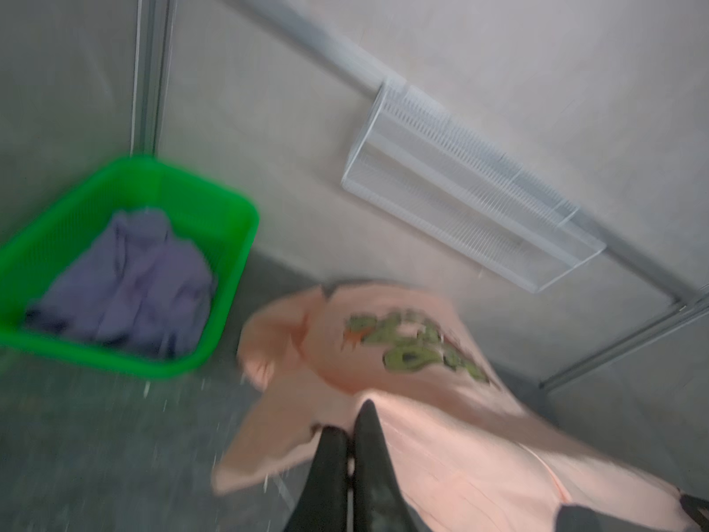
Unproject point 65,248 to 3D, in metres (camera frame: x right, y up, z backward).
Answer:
(-0.424, 0.024, -0.431)

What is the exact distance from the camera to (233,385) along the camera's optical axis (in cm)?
47.8

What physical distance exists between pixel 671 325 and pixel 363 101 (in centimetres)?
87.3

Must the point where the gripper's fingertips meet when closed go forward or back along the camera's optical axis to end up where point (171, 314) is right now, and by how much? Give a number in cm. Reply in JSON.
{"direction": "forward", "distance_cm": 33.4}

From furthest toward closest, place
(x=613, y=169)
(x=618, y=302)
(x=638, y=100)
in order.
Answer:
(x=618, y=302), (x=613, y=169), (x=638, y=100)

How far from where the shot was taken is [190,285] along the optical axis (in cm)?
46.5

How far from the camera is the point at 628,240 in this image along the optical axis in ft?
2.00

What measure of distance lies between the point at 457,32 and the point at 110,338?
63.3 centimetres

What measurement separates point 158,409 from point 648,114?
84.7 cm

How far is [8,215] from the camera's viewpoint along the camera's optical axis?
1.208ft

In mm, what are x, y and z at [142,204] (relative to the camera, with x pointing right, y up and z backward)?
(-420, 115, -581)

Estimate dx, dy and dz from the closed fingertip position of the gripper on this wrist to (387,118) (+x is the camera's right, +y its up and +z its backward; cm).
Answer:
(5.3, 25.9, -35.1)

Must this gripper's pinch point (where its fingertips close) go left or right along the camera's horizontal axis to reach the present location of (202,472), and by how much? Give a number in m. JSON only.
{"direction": "left", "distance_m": 0.196}

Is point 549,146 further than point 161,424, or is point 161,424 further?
point 549,146

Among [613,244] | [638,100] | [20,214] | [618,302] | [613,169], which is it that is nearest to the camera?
[20,214]

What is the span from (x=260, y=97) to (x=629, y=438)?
3.564 feet

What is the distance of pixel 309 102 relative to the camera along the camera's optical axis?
19.81 inches

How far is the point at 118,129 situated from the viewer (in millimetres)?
493

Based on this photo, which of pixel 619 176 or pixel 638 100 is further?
pixel 619 176

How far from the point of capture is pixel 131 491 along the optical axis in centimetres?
35.3

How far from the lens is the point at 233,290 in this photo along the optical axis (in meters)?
0.48

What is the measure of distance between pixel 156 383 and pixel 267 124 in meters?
0.43

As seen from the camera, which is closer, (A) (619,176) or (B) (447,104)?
(B) (447,104)

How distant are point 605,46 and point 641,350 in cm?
71.9

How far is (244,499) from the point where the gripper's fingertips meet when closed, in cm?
41.2

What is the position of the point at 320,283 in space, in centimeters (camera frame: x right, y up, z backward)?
(-8.1, -3.8, -71.5)

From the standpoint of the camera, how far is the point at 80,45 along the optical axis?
360mm
